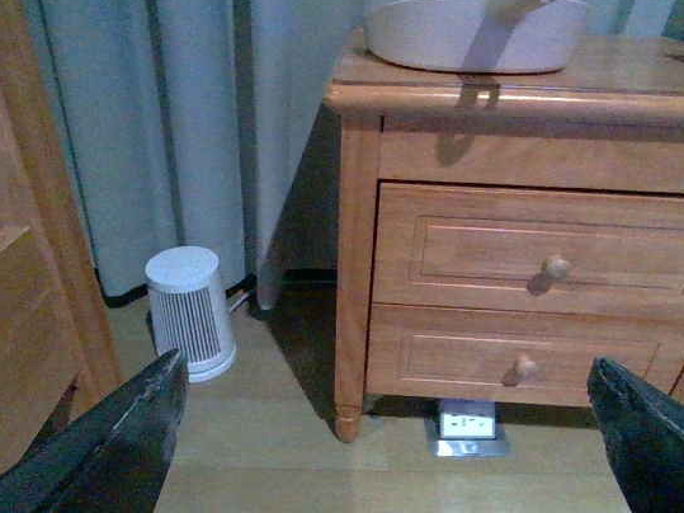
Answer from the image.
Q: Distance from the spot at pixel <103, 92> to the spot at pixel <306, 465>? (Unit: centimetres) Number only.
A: 61.3
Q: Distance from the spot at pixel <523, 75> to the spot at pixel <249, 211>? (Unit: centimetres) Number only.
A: 53.5
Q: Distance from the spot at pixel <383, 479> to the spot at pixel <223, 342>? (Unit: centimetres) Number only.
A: 35.3
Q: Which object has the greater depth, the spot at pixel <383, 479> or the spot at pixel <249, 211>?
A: spot at pixel <249, 211>
